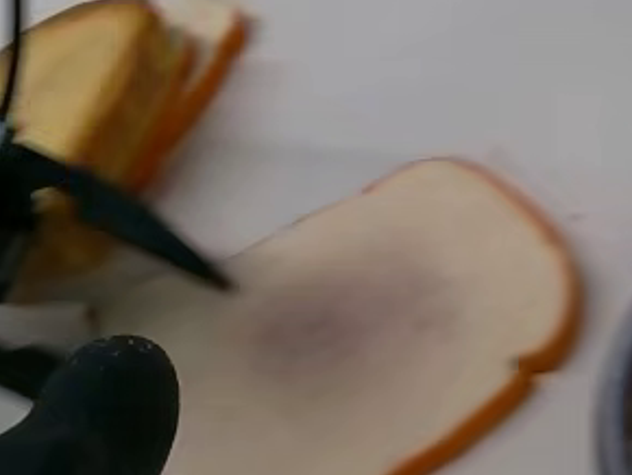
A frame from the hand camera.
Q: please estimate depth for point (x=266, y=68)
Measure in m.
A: 0.394 m.
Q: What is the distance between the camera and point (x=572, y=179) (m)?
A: 0.274 m.
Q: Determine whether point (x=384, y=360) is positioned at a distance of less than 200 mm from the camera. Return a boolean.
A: False
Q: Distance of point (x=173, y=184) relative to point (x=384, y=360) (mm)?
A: 156 mm.
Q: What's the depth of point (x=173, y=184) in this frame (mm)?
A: 364 mm.
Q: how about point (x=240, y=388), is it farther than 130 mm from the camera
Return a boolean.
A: True
